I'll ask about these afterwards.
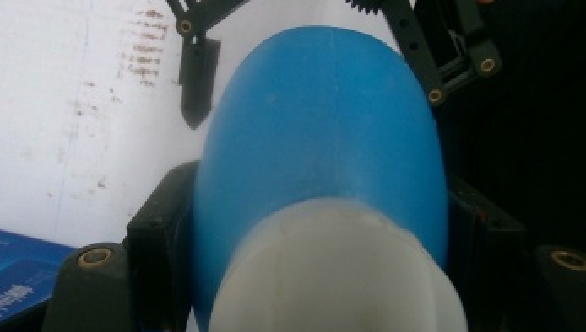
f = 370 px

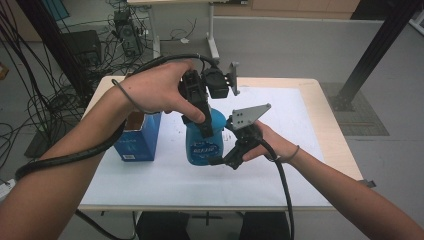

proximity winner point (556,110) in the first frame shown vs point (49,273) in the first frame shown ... point (49,273) in the first frame shown
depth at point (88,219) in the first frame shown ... 14.8 in
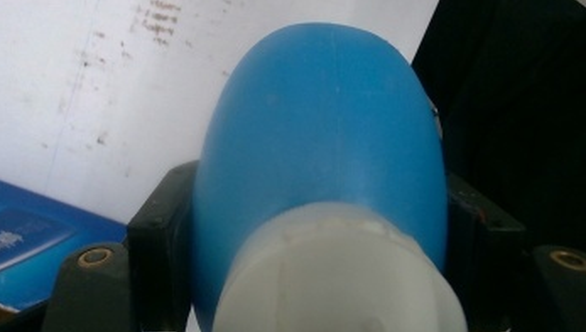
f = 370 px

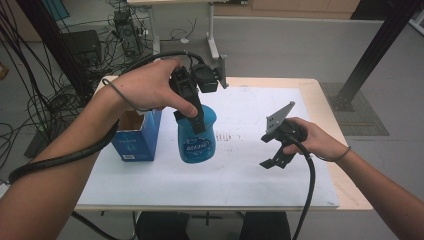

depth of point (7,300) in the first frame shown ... 10.7 in
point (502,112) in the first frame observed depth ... 17.6 in
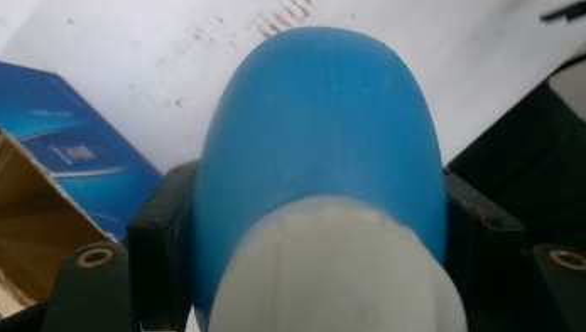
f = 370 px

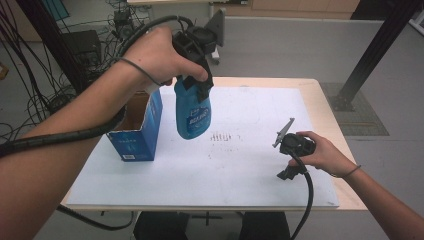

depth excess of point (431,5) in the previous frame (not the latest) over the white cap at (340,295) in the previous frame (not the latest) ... 13.4 in
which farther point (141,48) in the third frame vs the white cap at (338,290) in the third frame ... point (141,48) in the third frame
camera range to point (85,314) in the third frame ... 2.2 in
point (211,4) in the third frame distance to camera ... 13.3 in
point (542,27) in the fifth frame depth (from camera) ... 15.6 in
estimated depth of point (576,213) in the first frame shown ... 16.1 in
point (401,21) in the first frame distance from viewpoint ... 5.9 in
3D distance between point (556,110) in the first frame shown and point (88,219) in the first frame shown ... 20.3 in
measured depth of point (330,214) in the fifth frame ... 2.4 in
